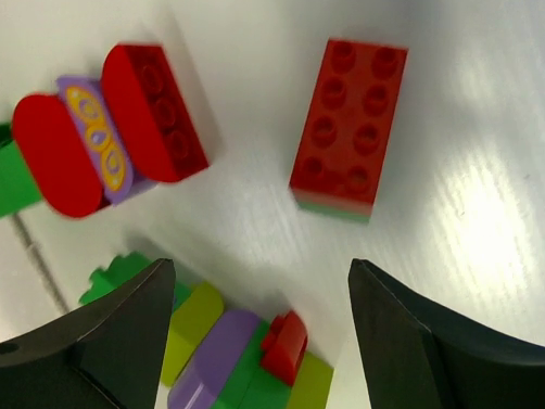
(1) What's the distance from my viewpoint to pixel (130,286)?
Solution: 11.3 cm
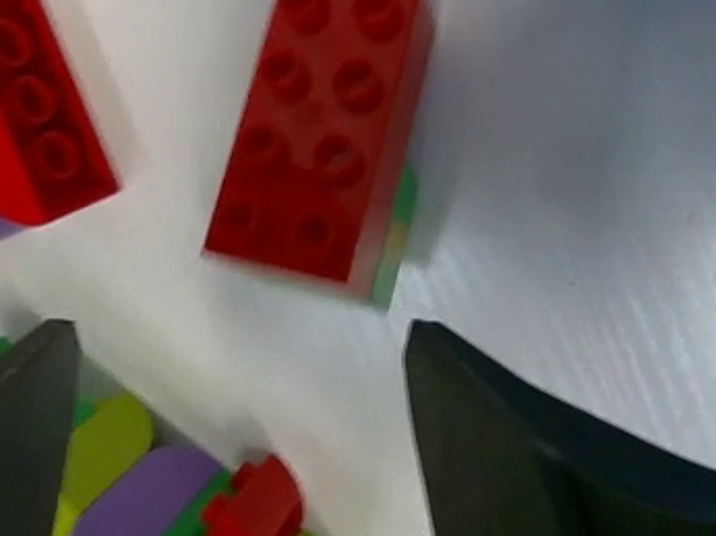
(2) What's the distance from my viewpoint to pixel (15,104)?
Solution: 19.9 cm
